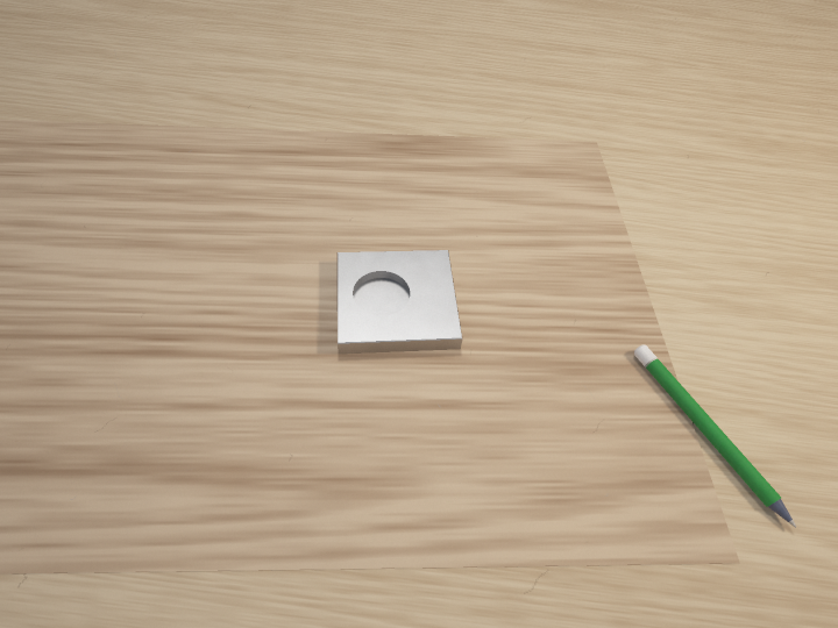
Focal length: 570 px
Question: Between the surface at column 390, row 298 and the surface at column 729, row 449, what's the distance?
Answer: 19 cm

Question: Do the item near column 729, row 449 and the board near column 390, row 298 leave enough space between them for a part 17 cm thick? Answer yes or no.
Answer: No

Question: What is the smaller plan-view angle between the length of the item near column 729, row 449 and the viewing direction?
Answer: 33 deg

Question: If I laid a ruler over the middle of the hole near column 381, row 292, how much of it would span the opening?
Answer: 3 cm

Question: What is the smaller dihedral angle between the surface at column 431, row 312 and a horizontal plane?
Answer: 0 deg

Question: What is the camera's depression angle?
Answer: 53 deg

